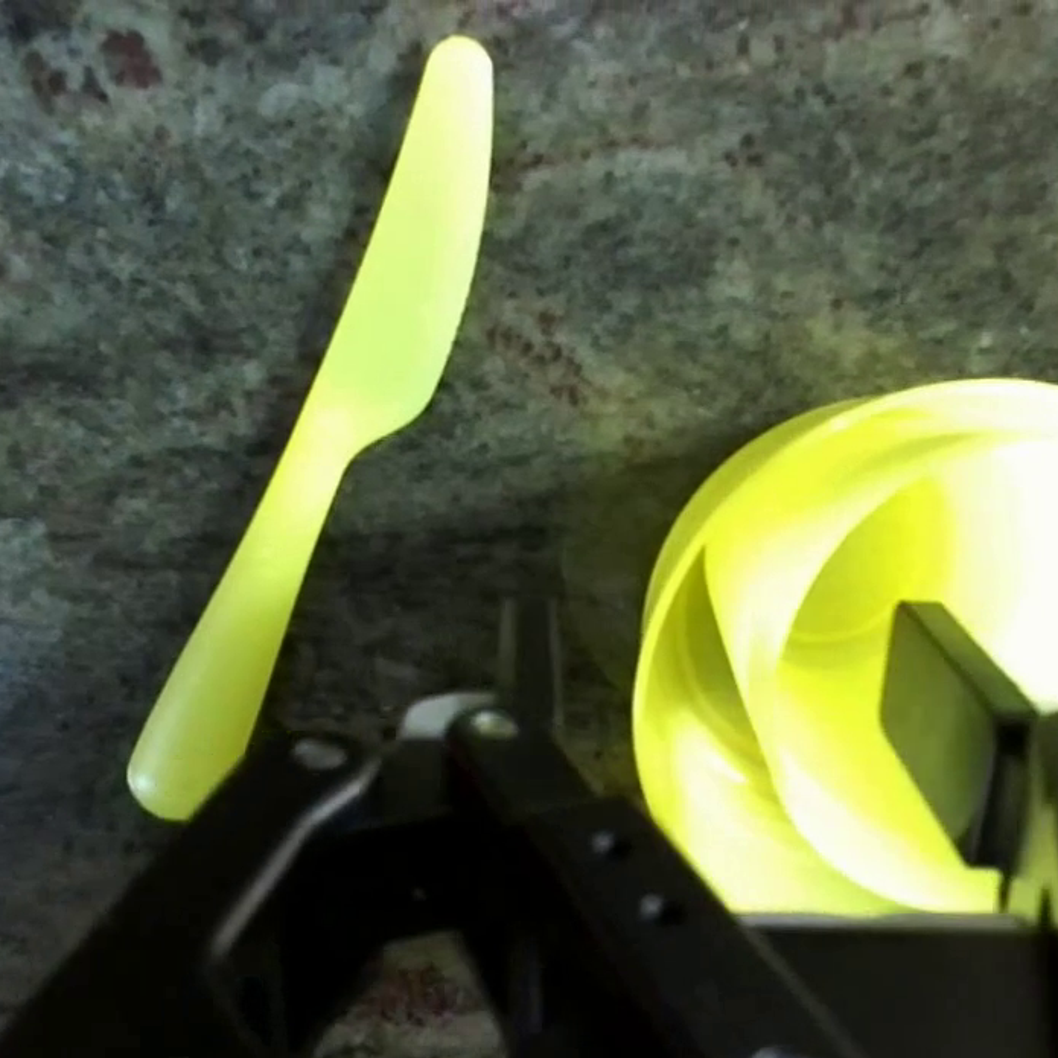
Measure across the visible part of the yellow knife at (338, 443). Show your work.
Actual size ~ 17.0 cm
Endpoints: (179, 818), (491, 84)
Apparent size = sqrt((491 - 179)**2 + (818 - 84)**2) = 798 px
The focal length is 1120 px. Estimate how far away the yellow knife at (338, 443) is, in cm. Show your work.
Distance = focal length * actual size / apparent size = 1120 * 17.0 / 798 = 23.9 cm
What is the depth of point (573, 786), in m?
0.111
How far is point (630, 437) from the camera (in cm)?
23.9
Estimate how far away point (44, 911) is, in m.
0.261
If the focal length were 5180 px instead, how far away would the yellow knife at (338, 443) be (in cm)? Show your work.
Distance = focal length * actual size / apparent size = 5180 * 17.0 / 798 = 110.4 cm
